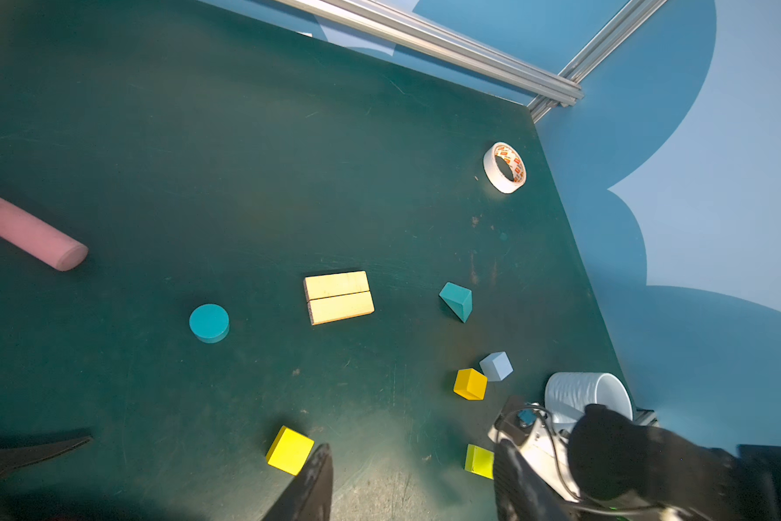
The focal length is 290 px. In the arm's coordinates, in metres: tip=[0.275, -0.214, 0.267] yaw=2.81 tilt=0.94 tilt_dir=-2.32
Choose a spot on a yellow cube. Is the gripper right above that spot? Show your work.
Yellow cube: pixel (289, 450)
Where the gripper would land: (289, 424)
Offset right in the image: about -0.001 m
Offset up in the image: about -0.019 m
Image right, in the arm's axes = (cos(yaw), sin(yaw)) = (cos(2.81), sin(2.81)) = (-0.946, 0.326)
Image up, in the arm's axes = (-sin(yaw), cos(yaw)) = (-0.326, -0.946)
Move = offset right * image right + offset up * image up = -0.001 * (-0.946, 0.326) + (-0.019) * (-0.326, -0.946) = (0.007, 0.018) m
New position = tip + move = (0.275, -0.214) + (0.007, 0.018) = (0.282, -0.196) m
Distance to move = sqrt(0.007^2 + 0.018^2) = 0.019 m
Lined up (within 0.02 m)? 0.019 < 0.02, so yes
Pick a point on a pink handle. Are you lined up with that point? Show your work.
Pink handle: pixel (68, 250)
Where the gripper would land: (289, 424)
Offset right in the image: about -0.189 m
Offset up in the image: about 0.129 m
Image right, in the arm's axes = (cos(yaw), sin(yaw)) = (cos(2.81), sin(2.81)) = (-0.946, 0.326)
Image up, in the arm's axes = (-sin(yaw), cos(yaw)) = (-0.326, -0.946)
Move = offset right * image right + offset up * image up = -0.189 * (-0.946, 0.326) + 0.129 * (-0.326, -0.946) = (0.137, -0.184) m
New position = tip + move = (0.275, -0.214) + (0.137, -0.184) = (0.412, -0.398) m
Distance to move = sqrt(0.137^2 + (-0.184)^2) = 0.229 m
Lined up (within 0.02 m)? 0.229 >= 0.02, so no
